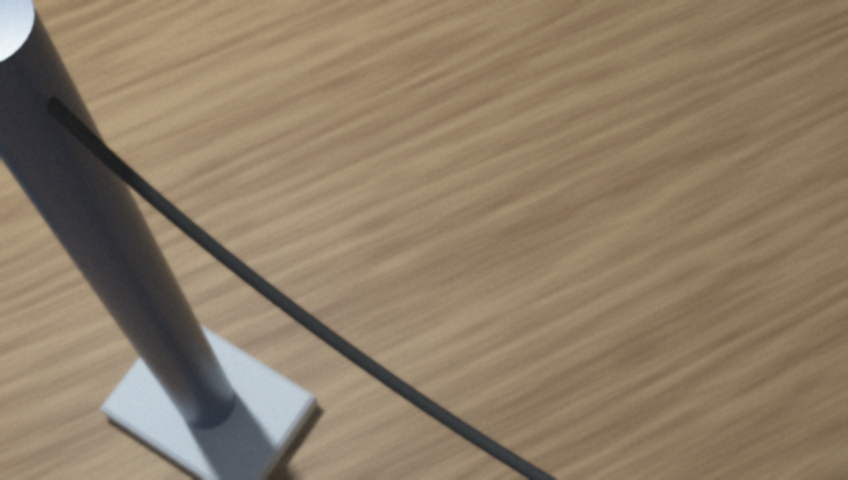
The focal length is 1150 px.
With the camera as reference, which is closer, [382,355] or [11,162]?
[11,162]

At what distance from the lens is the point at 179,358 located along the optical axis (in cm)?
45.5

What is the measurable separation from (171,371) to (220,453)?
0.09 m

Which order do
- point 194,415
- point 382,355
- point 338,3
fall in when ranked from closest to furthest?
point 194,415, point 382,355, point 338,3

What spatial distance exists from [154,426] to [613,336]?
22.8cm

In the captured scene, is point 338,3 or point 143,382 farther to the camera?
point 338,3

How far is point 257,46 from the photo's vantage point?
650 millimetres

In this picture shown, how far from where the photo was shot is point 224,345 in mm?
558

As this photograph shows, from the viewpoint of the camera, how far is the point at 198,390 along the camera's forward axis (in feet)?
1.61

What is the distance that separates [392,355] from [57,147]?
290 millimetres

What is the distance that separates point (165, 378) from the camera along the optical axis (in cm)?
47.2

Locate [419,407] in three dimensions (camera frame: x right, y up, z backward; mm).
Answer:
(-1, -47, -323)

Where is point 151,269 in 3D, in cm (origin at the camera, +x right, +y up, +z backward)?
(-9.3, -1.0, -39.0)

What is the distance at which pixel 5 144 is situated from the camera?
0.30 metres

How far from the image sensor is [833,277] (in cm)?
58.6

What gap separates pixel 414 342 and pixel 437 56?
171 mm

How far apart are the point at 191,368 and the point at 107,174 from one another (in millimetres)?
153

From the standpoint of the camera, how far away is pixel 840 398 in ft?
1.83

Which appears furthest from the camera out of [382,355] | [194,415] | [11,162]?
[382,355]

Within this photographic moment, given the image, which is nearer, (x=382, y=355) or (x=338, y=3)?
(x=382, y=355)

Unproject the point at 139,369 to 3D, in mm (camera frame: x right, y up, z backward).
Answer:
(-137, -62, -553)

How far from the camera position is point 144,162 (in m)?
0.62

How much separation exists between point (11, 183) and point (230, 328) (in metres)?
0.15
